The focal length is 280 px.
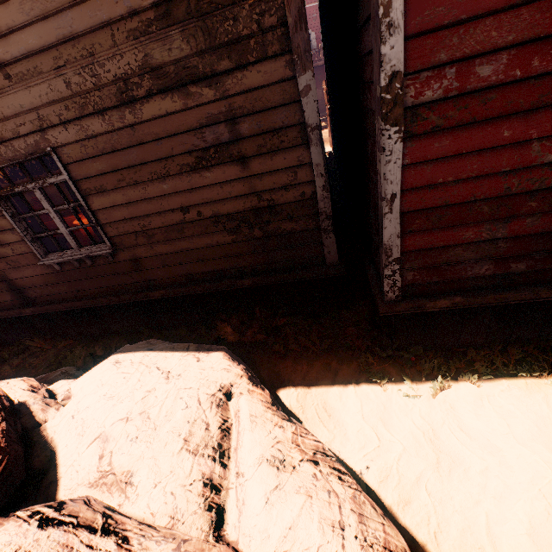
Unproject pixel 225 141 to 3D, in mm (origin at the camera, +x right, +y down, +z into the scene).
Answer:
(-595, -1582, 3256)

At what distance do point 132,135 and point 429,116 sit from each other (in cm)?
321

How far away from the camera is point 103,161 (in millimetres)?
3570

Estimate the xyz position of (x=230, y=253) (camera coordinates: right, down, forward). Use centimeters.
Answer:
(-68, -34, 412)

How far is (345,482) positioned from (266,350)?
7.58ft

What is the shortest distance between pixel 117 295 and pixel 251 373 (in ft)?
9.61

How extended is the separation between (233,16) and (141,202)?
2.39 m

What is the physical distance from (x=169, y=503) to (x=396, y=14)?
12.1ft

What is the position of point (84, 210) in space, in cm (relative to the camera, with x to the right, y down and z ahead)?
(-290, -99, 420)

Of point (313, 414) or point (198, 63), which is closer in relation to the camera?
point (198, 63)

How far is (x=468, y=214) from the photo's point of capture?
252cm

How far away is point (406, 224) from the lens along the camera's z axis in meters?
2.64

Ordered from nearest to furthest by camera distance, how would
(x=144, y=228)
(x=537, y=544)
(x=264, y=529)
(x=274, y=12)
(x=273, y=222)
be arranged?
(x=264, y=529)
(x=537, y=544)
(x=274, y=12)
(x=273, y=222)
(x=144, y=228)

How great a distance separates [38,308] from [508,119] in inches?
282

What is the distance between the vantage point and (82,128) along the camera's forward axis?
11.0 feet

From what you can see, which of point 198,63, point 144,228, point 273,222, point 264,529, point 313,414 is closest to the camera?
point 264,529

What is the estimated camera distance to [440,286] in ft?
9.80

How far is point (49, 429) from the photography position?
2.80 metres

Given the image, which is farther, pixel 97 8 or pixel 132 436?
pixel 97 8

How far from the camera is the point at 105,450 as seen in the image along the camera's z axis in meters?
2.40

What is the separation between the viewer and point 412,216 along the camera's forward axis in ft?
8.52

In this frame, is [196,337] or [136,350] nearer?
[136,350]

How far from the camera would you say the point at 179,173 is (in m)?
3.54
